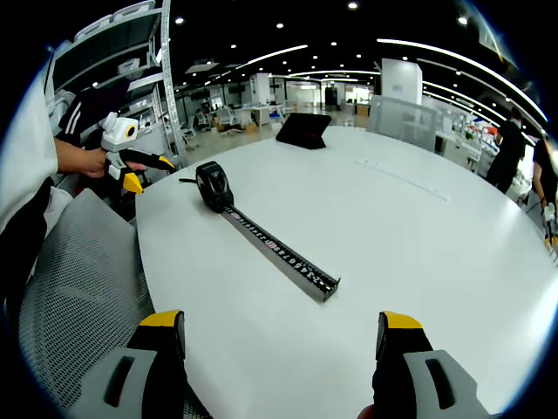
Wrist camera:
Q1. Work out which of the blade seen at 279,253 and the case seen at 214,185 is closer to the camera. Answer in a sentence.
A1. Measured from the camera, the closer of the blade seen at 279,253 and the case seen at 214,185 is the blade.

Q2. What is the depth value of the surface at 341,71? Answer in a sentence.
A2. Relative to the camera, the surface at 341,71 sits at a depth of 4.035 meters.

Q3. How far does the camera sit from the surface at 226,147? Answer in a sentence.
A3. The z-distance from the camera to the surface at 226,147 is 3.166 meters.

